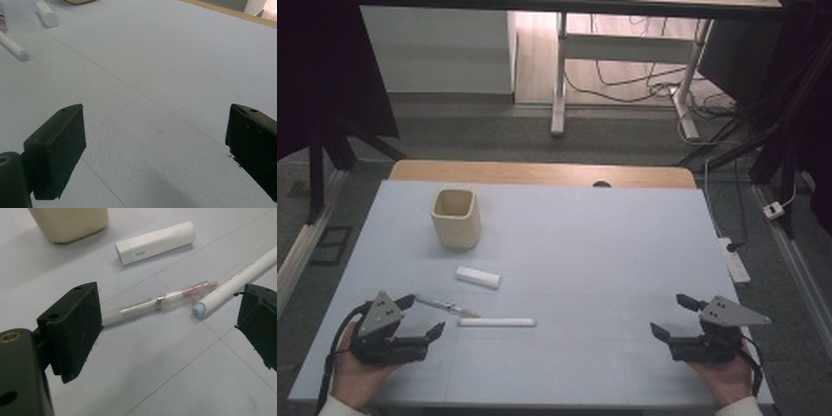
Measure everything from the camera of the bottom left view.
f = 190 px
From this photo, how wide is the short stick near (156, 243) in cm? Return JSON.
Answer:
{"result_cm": 2.4}
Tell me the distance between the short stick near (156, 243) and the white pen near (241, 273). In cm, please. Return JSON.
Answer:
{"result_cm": 9.2}
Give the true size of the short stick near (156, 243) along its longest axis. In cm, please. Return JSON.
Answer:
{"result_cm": 8.8}
